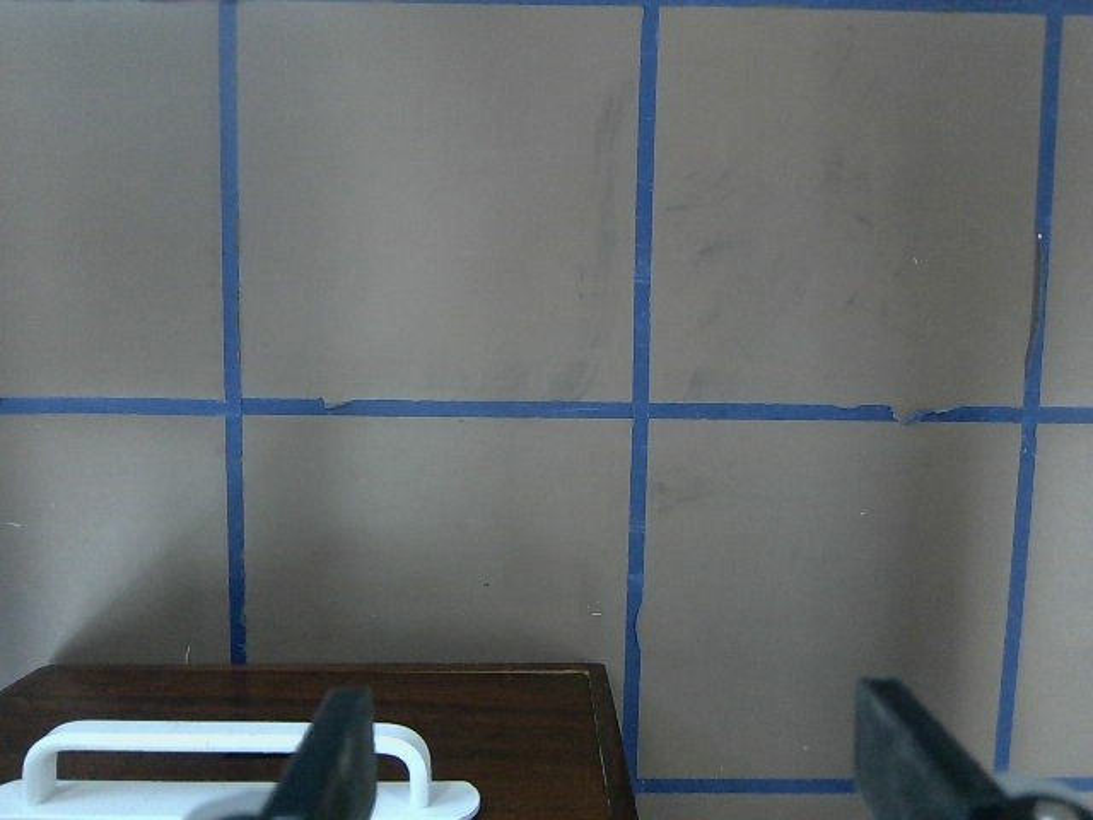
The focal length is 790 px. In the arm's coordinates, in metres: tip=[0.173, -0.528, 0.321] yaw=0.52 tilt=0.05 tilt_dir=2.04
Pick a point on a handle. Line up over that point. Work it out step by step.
Handle: at (81, 735)
Spot straight below the gripper: (570, 483)
Error right in the image ~ -0.206 m
Error up in the image ~ -0.079 m
Image right, in the arm's axes = (cos(yaw), sin(yaw)) = (cos(0.52), sin(0.52)) = (0.868, 0.497)
Image up, in the arm's axes = (-sin(yaw), cos(yaw)) = (-0.497, 0.868)
Move = error right * image right + error up * image up = -0.206 * (0.868, 0.497) + (-0.079) * (-0.497, 0.868) = (-0.140, -0.171) m
New position = tip + move = (0.173, -0.528) + (-0.140, -0.171) = (0.033, -0.699) m
Distance to move = sqrt((-0.140)**2 + (-0.171)**2) = 0.221 m
Lined up already (within 0.02 m)? 0.221 >= 0.02, so no
